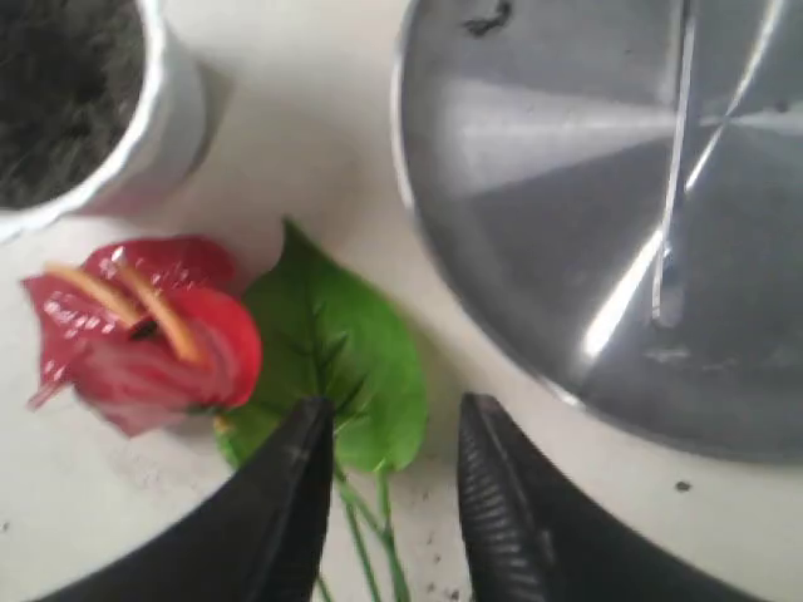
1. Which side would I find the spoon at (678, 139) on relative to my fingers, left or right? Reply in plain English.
Aligning the TCP with the spoon at (678, 139) requires a shift to the right.
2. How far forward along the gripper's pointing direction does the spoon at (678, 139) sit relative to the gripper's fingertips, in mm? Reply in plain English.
In the gripper's forward direction, the gap from the tips to the spoon at (678, 139) measures 144 mm.
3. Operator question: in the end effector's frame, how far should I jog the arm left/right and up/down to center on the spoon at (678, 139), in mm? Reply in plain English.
The sideways and vertical offset from the gripper's axis to the spoon at (678, 139) is 111 mm to the right and 37 mm up.
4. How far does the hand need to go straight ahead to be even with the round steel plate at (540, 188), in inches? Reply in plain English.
Depth-wise, along the approach, the round steel plate at (540, 188) lies in front of the fingers by 5.6 in.
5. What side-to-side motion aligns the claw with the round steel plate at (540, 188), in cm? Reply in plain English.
Measured sideways from the fingers, the position of the round steel plate at (540, 188) is 5.8 cm to the right.
